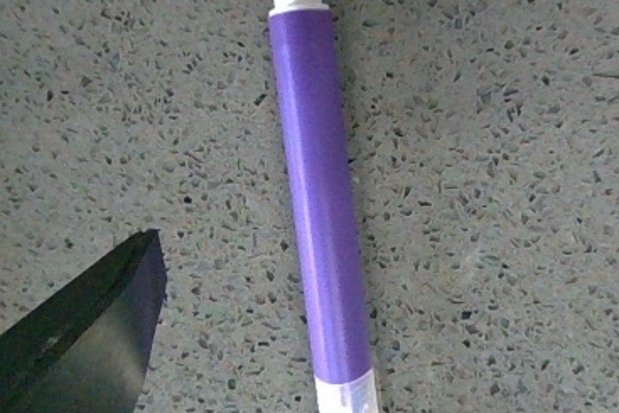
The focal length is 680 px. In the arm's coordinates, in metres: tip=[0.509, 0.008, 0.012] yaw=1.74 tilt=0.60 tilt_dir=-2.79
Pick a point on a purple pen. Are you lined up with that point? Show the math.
Purple pen: at (321, 235)
Spot straight below the gripper: (428, 220)
Gap right in the image: about -0.026 m
Gap up in the image: about -0.004 m
Image right, in the arm's axes = (cos(yaw), sin(yaw)) = (cos(1.74), sin(1.74)) = (-0.168, 0.986)
Image up, in the arm's axes = (-sin(yaw), cos(yaw)) = (-0.986, -0.168)
Move = gap right * image right + gap up * image up = -0.026 * (-0.168, 0.986) + (-0.004) * (-0.986, -0.168) = (0.008, -0.025) m
New position = tip + move = (0.509, 0.008) + (0.008, -0.025) = (0.517, -0.017) m
Length of the move = sqrt(0.008^2 + (-0.025)^2) = 0.026 m
Lined up (within 0.02 m)? 0.026 >= 0.02, so no
